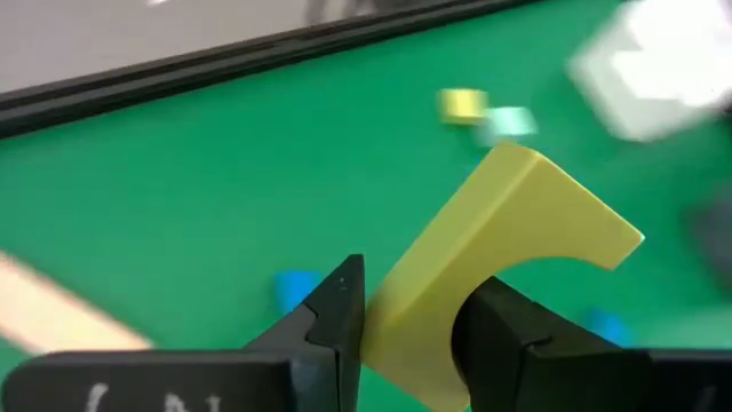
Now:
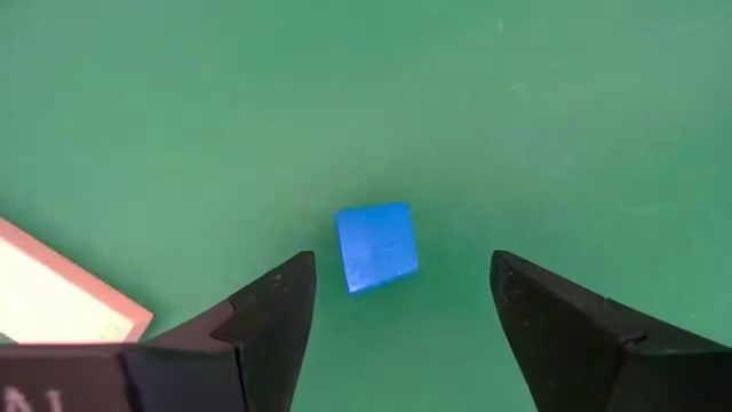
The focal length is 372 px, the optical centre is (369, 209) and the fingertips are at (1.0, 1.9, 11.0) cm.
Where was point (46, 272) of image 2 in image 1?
[76, 314]
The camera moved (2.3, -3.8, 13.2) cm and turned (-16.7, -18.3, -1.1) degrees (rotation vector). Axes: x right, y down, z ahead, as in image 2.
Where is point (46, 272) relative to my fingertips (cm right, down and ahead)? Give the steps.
Same point in image 1: (76, 314)
Lens distortion: small
With the camera's turn undone = (76, 314) rotated by (16.7, 18.3, 1.1) degrees = (240, 191)
Disparity in x = 240 - 46 = 194 px
Pixels from centre = 240 - 369 = -129 px
Depth = (focal length × move right - pixels from centre × move ahead) / disparity = (372 × 2.3 - (-129) × 13.2) / 194 = (855.6 - (-1702.8)) / 194 = 2558.4 / 194 = 13.2 cm
Right of the camera ≈ -11.6 cm
Down from the camera ≈ 2.3 cm
From the fingertips = (right, down, depth) - fingertips = (-11.6, 2.3, 13.2) - (1.0, 1.9, 11.0) = (-12.6, 0.4, 2.2) cm
If I closed now, would that point be between the fingertips? no
